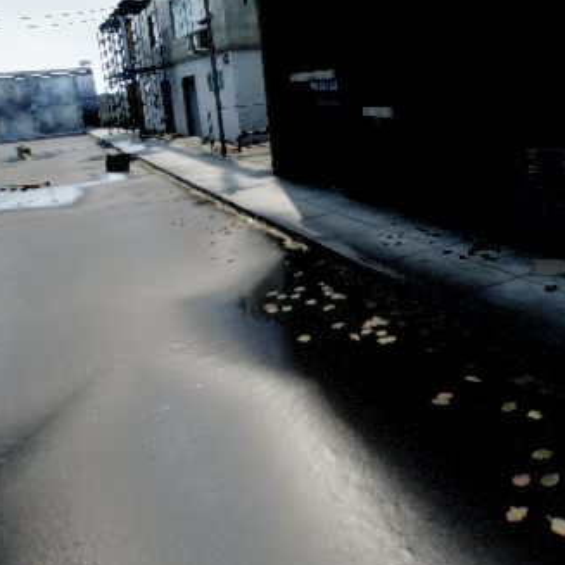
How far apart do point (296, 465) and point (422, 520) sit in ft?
3.94

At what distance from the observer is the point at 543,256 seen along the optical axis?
8611mm

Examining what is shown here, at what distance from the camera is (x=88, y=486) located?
5.21 metres

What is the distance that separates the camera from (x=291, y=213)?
13136mm

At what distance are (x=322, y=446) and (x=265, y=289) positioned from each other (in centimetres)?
416

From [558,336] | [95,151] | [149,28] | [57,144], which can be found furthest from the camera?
[57,144]

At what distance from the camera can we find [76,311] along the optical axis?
359 inches

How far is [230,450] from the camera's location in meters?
5.42

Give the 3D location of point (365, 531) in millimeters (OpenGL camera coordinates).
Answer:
(627, -1782, -4336)

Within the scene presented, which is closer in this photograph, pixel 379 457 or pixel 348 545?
pixel 348 545

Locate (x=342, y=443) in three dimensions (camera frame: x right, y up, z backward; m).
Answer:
(0.57, -1.43, -5.30)

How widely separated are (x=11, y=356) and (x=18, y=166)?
25.9 meters

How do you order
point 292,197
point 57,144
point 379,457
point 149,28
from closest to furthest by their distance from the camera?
point 379,457 < point 292,197 < point 149,28 < point 57,144

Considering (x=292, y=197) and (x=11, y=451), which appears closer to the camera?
(x=11, y=451)

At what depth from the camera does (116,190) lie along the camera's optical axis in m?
19.8

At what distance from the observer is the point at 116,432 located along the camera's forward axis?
590 cm

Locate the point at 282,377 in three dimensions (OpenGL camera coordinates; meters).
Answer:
(0.02, -1.03, -6.51)

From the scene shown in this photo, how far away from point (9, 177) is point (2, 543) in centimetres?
2500

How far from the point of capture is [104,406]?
6385 mm

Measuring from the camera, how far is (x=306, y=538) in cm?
436

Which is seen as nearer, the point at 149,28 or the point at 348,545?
the point at 348,545

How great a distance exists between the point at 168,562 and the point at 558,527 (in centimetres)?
279

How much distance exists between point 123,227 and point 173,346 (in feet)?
24.9
